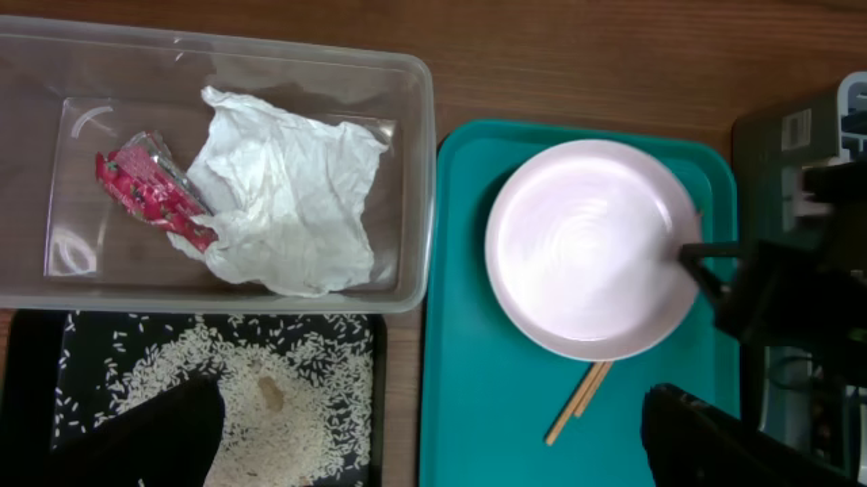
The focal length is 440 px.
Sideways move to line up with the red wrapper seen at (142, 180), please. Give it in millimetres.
230 mm to the left, more or less.
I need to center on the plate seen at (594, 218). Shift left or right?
Right, that's it.
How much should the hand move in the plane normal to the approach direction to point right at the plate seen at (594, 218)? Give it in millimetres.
To line the gripper up with the plate seen at (594, 218) in its own frame, it should move 148 mm to the right and 87 mm down.
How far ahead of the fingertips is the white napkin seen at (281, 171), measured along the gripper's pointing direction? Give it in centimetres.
29.2 cm from the fingertips.
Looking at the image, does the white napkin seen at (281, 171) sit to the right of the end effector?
no
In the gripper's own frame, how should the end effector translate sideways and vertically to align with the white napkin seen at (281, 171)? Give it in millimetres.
Shift 132 mm to the left and 36 mm down.
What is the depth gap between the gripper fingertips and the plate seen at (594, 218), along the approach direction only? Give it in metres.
Roughly 0.310 m.
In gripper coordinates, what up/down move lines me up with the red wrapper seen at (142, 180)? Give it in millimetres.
The TCP, moving up or down in the end effector's frame to center on the red wrapper seen at (142, 180), needs to go 33 mm down.
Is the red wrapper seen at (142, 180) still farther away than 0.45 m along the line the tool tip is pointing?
no
